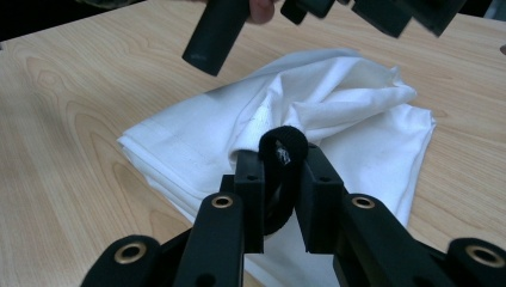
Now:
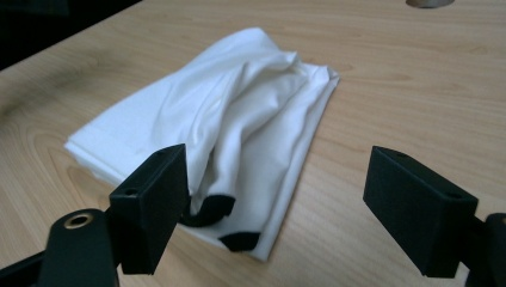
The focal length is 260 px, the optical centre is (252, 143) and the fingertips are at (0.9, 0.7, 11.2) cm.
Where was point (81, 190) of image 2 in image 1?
[128, 195]
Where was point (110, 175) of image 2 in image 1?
[174, 184]
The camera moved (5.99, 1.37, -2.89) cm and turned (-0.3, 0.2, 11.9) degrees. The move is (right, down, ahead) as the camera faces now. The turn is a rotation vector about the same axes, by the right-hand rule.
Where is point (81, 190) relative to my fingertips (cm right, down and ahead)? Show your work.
Match in image 1: (128, 195)
Lens distortion: small
Without the rotation = (128, 195) rotated by (0.3, -0.2, -11.9) degrees = (140, 218)
Shift in x = 140 - 81 = 59 px
Pixels from centre = 140 - 252 = -112 px
Depth = (focal length · move right - pixels from centre · move ahead) / shift = (260 · 5.99 - (-112) · (-2.89)) / 59 = (1557.4 - 323.68) / 59 = 1233.72 / 59 = 20.9 cm
Right of the camera = (x - centre x) · depth / focal length = (81 - 252) · 20.9 / 260 = -13.7 cm
Down from the camera = (y - centre y) · depth / focal length = (190 - 143) · 20.9 / 260 = 3.8 cm
Offset = (right, down, depth) - fingertips = (-13.7, 3.8, 20.9) - (0.9, 0.7, 11.2) = (-14.6, 3.1, 9.7) cm
Between the fingers? no
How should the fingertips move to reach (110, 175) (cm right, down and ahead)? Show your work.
Match in image 1: (174, 184)
Lens distortion: small
Without the rotation = (174, 184) rotated by (0.3, -0.2, -11.9) degrees = (183, 198)
Shift in x = 183 - 110 = 73 px
Pixels from centre = 183 - 252 = -69 px
Depth = (focal length · move right - pixels from centre · move ahead) / shift = (260 · 5.99 - (-69) · (-2.89)) / 73 = (1557.4 - 199.41) / 73 = 1357.99 / 73 = 18.6 cm
Right of the camera = (x - centre x) · depth / focal length = (110 - 252) · 18.6 / 260 = -10.2 cm
Down from the camera = (y - centre y) · depth / focal length = (175 - 143) · 18.6 / 260 = 2.3 cm
Offset = (right, down, depth) - fingertips = (-10.2, 2.3, 18.6) - (0.9, 0.7, 11.2) = (-11.1, 1.6, 7.4) cm
Between the fingers? no
